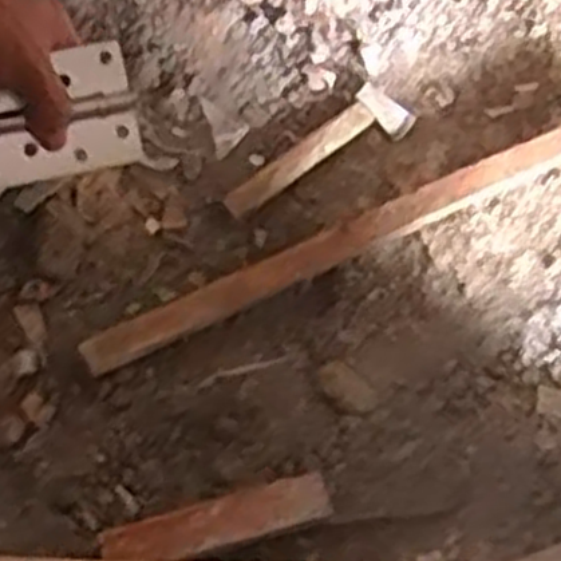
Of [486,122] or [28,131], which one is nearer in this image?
[28,131]

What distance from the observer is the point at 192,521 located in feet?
4.20

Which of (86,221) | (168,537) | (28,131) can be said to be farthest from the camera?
(86,221)

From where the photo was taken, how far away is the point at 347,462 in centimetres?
135.8

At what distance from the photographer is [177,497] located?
128.6cm

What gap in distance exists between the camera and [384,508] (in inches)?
52.55

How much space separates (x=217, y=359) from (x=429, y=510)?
321mm

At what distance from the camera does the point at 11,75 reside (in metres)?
0.56

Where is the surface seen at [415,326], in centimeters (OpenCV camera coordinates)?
(17.8, 5.9, 142.7)

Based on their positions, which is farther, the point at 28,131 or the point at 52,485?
the point at 52,485

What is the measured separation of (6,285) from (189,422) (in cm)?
29.4

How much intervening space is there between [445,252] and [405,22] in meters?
0.34

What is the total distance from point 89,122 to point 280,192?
2.727 feet

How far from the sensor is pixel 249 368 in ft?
4.52

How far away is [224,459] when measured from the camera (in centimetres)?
133.8

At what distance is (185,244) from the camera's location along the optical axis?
55.55 inches

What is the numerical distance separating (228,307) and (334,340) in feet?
0.51

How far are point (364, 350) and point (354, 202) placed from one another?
203 mm

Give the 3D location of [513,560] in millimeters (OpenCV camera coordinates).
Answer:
(277, 332, 1308)

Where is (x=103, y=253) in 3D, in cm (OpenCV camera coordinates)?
(-23.4, -3.6, 140.5)

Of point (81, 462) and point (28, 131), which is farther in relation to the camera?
point (81, 462)

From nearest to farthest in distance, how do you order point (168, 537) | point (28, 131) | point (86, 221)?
point (28, 131) → point (168, 537) → point (86, 221)

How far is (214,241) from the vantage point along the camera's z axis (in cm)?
141.6
